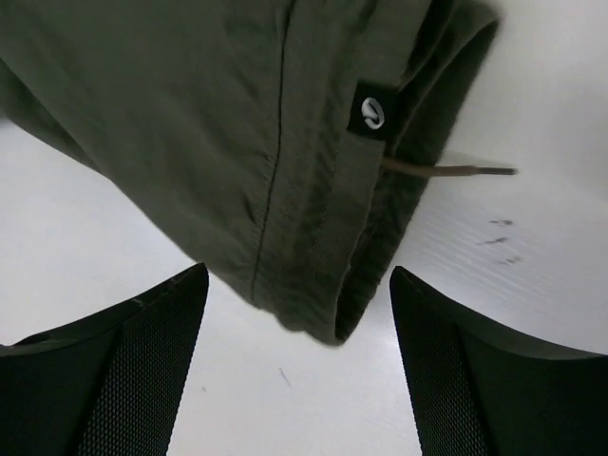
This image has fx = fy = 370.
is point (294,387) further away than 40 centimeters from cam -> No.
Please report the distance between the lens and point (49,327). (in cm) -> Approx. 31.9 centimeters.
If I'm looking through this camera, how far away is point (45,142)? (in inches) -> Approx. 10.4 inches.
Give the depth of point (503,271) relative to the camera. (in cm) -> Approx. 21.7 centimeters.
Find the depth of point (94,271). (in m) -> Approx. 0.292 meters.
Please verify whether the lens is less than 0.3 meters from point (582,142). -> Yes.
